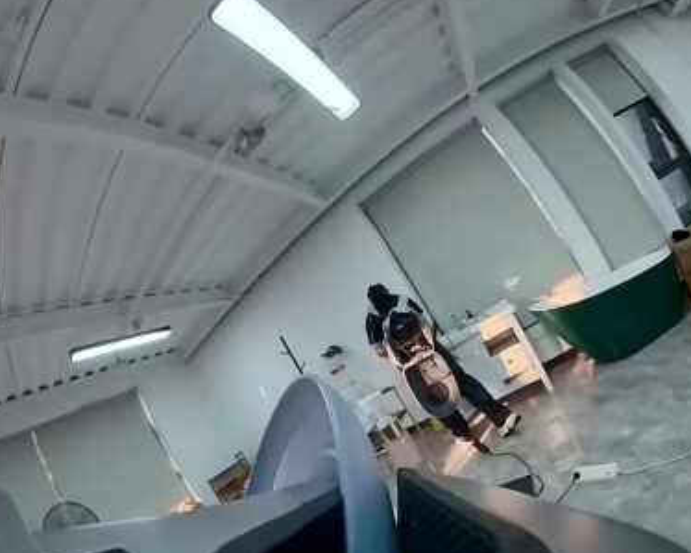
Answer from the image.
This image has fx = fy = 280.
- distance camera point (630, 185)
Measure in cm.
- I'd estimate 188.3 cm.
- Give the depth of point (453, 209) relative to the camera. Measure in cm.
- The camera is 276.5 cm from point (453, 209).
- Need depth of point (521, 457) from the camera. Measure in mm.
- The depth is 1225 mm.
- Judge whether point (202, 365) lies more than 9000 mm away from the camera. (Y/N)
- N
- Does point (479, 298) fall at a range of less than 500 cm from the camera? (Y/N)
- Y
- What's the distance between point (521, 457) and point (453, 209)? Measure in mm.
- 2345 mm
